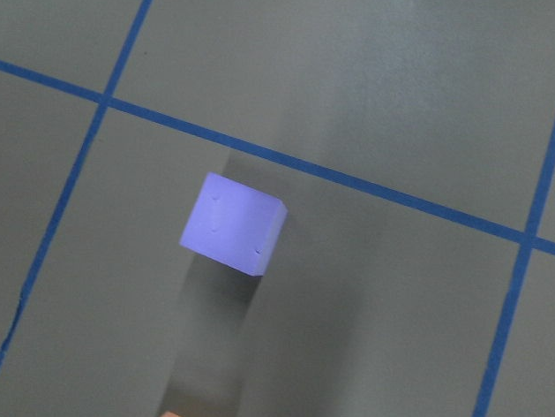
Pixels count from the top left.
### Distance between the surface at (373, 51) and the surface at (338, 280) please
~0.214 m.

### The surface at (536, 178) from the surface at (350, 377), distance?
~0.232 m.

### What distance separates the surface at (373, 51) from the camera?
~0.379 m.

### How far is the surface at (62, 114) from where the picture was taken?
~0.402 m.

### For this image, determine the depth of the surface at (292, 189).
~0.369 m.

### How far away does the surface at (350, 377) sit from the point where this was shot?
~0.341 m.

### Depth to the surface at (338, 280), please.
~0.353 m.

